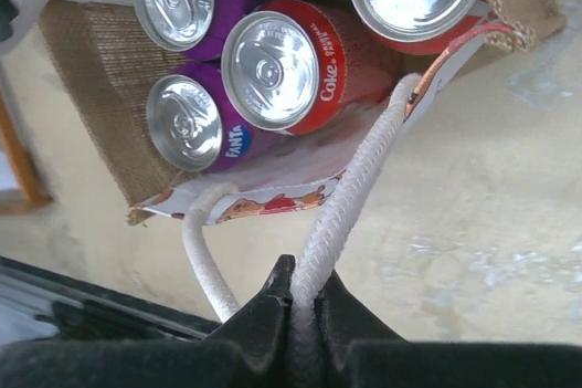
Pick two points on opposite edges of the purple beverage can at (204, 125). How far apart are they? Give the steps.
Physical size ≈ 6.1 cm
Edge pixels: (162, 79), (238, 163)
Size in pixels = sqrt((238 - 162)^2 + (163 - 79)^2) = 113 px
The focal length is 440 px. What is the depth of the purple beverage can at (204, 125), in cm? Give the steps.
Distance from the camera = focal length * physical size / size in pixels = 440 * 6.1 / 113 = 23.8 cm
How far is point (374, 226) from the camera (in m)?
0.34
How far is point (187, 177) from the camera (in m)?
0.26
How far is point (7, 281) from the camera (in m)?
0.70
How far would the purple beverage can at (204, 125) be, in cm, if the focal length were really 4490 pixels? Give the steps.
Distance from the camera = focal length * physical size / size in pixels = 4490 * 6.1 / 113 = 242.4 cm
